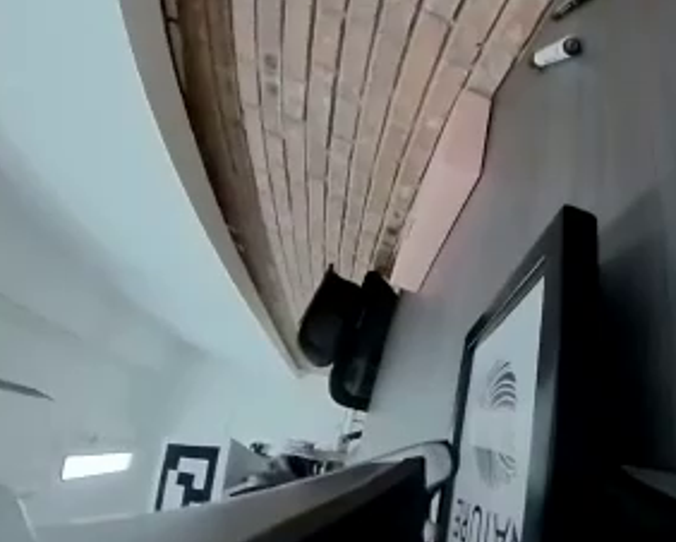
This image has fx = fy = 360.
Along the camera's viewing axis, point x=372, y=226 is 45 inches out.
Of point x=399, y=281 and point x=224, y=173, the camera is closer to point x=399, y=281.
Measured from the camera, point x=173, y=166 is 38 inches away.
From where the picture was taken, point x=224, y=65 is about 31 inches away.
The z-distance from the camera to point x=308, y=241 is 54 inches.
